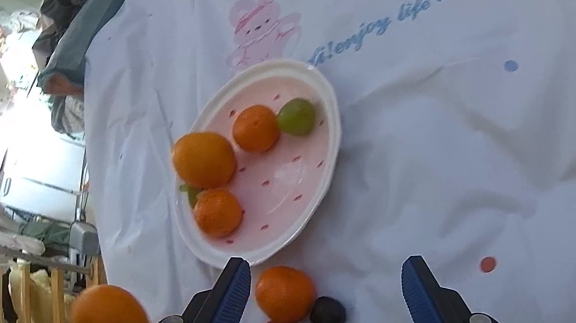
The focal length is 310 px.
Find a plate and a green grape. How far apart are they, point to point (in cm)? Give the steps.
Plate: pixel (281, 185), depth: about 26.3 cm
Green grape: pixel (297, 115), depth: about 24.6 cm
Gap across the image: about 5.9 cm
Depth gap = 26.3 - 24.6 = 1.7 cm
Total distance = sqrt(gap across the image^2 + depth gap^2) = sqrt(5.9^2 + 1.7^2) = 6.1 cm
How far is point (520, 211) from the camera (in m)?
0.156
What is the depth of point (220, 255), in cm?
24.5
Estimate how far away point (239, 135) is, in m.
0.264
